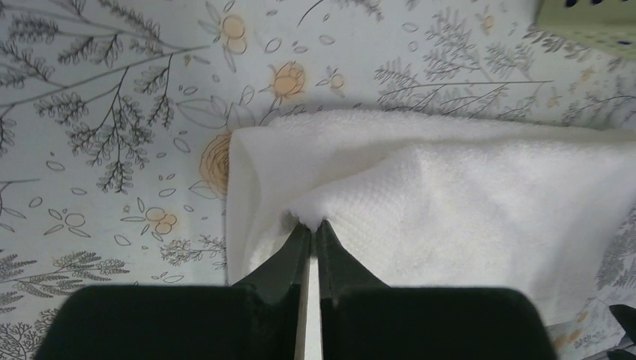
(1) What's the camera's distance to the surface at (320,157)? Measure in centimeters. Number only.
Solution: 18.7
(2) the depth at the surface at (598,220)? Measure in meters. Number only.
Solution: 0.316
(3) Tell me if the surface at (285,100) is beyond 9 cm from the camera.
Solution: Yes
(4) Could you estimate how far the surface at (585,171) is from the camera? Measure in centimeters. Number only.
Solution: 27.3
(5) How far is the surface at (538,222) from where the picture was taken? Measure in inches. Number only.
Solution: 11.3
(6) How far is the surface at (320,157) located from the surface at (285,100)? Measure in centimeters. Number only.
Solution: 3.7
